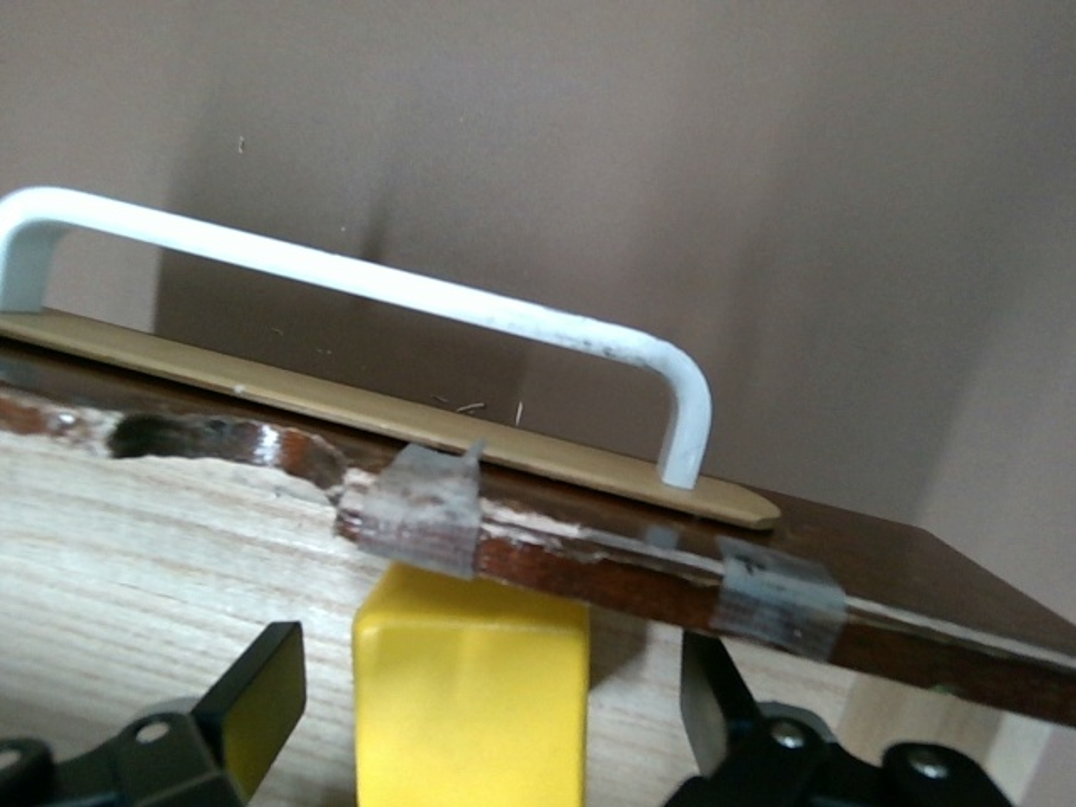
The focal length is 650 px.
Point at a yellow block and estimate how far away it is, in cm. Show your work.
Position in the image: (473, 671)
Opposite edges: (355, 685), (587, 685)
Size in the image = 587 - 355 = 232 px
Actual size ~ 4.9 cm
Distance = focal length * actual size / size in the image = 650 * 4.9 / 232 = 13.7 cm
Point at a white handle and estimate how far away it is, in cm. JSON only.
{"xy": [36, 214], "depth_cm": 14.1}
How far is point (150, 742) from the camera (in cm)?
10.3
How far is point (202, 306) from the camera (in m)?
0.301
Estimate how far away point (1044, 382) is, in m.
0.276
